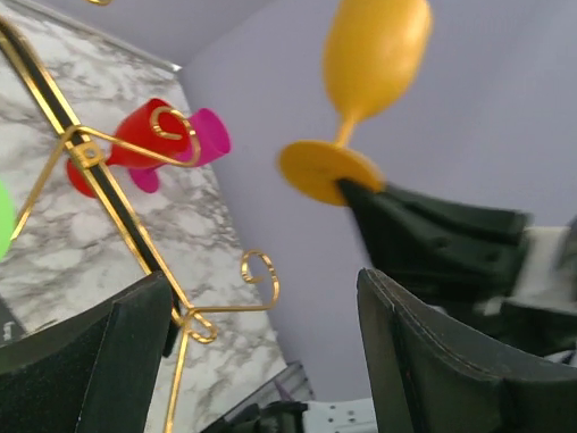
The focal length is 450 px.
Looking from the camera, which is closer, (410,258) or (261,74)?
(410,258)

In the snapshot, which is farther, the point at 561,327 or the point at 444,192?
the point at 444,192

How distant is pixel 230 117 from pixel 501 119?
1.861 feet

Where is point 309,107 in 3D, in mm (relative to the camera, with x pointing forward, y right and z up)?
(943, 44, 230)

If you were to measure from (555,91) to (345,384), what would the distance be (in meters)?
0.669

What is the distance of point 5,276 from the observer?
0.497 meters

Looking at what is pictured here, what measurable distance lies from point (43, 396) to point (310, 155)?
0.244m

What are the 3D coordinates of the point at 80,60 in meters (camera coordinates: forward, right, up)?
(0.761, -0.359, 0.268)

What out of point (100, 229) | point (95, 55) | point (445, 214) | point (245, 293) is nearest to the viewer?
point (445, 214)

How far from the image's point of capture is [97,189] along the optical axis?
28.7 centimetres

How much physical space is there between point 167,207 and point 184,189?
8.1cm

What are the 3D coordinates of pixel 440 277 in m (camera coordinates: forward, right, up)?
(0.303, 0.103, -0.042)

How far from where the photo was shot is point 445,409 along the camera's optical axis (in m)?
0.072

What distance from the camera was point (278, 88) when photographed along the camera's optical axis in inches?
38.35

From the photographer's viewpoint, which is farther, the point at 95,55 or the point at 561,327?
the point at 95,55

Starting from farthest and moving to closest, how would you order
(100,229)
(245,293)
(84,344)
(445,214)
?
(245,293) > (100,229) > (445,214) > (84,344)

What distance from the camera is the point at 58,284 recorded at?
0.551 metres

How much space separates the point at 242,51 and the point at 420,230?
0.833m

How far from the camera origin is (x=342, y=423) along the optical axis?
2.032 ft

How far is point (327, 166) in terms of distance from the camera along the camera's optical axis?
30.2 centimetres

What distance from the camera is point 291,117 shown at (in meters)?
0.961

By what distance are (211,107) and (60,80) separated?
393 mm

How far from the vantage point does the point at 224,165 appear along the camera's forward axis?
3.383 ft
